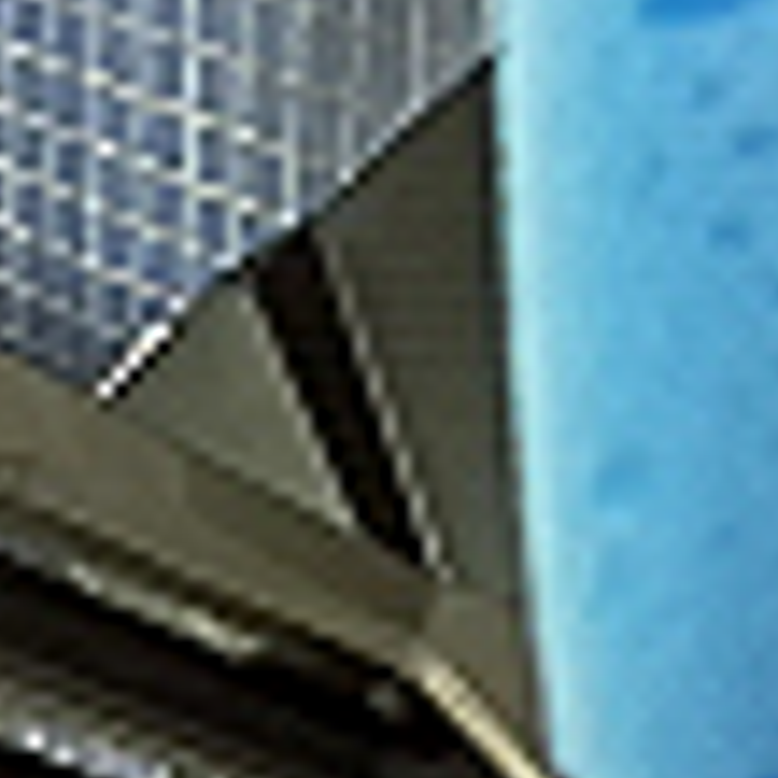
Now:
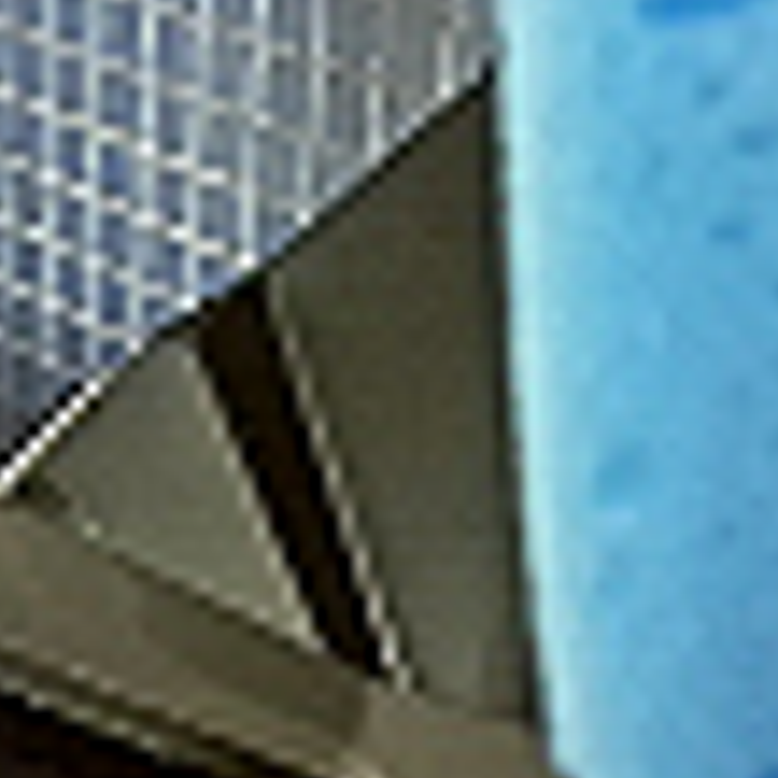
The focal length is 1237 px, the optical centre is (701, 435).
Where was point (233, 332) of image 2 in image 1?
[289, 287]
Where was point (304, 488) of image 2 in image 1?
[361, 436]
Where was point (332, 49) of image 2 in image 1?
[373, 12]
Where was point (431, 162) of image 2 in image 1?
[476, 107]
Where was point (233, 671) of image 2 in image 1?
[308, 562]
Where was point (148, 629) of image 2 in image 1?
[229, 525]
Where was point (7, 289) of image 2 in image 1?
[49, 252]
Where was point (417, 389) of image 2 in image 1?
[465, 325]
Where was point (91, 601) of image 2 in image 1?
[181, 496]
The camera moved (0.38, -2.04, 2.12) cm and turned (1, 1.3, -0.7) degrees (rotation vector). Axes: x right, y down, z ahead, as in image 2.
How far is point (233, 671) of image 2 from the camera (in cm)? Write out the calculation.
In image 1: (308, 562)
Lens distortion: small
Without the rotation = (308, 562) rotated by (-1, -1.3, 0.7) degrees = (274, 580)
Disparity in y = 580 - 671 = -91 px
Pixels from centre = 580 - 435 = 145 px
Depth = (focal length * move down - pixels from centre * move ahead) / disparity = (1237 * (-2.04) - 145 * 2.12) / (-91) = (-2523.48 - 307.4) / (-91) = -2830.88 / (-91) = 31.1 cm
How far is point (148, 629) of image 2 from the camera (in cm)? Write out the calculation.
In image 1: (229, 525)
Lens distortion: small
Without the rotation = (229, 525) rotated by (-1, -1.3, 0.7) degrees = (195, 542)
Disparity in y = 542 - 629 = -87 px
Pixels from centre = 542 - 435 = 107 px
Depth = (focal length * move down - pixels from centre * move ahead) / disparity = (1237 * (-2.04) - 107 * 2.12) / (-87) = (-2523.48 - 226.84) / (-87) = -2750.32 / (-87) = 31.6 cm
